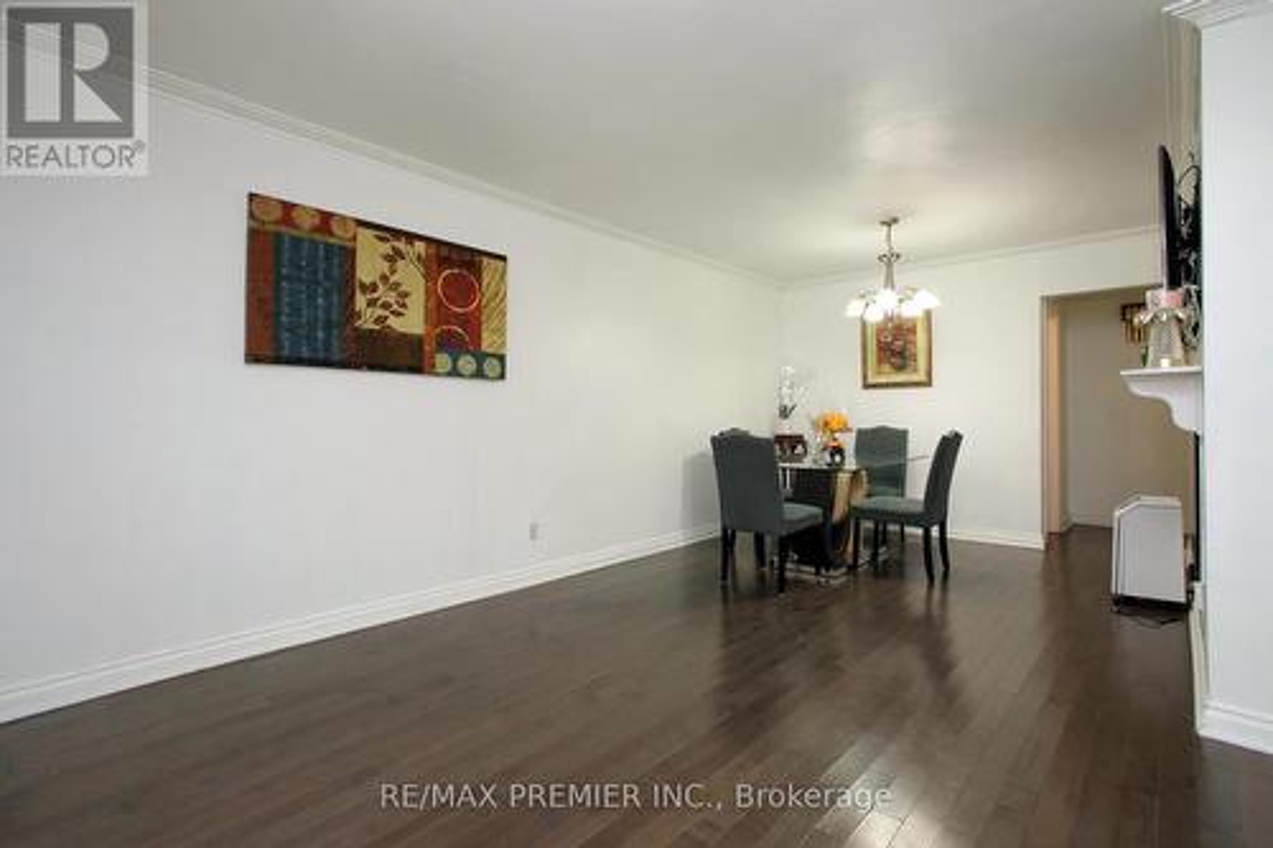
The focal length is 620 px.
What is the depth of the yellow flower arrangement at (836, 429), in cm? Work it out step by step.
Edge pixels: (816, 429), (852, 429)
Physical span ≈ 27.3 cm
Span in pixels = 852 − 816 = 36 px
Depth = focal length × physical span ÷ span in pixels = 620 × 27.3 ÷ 36 = 470.2 cm
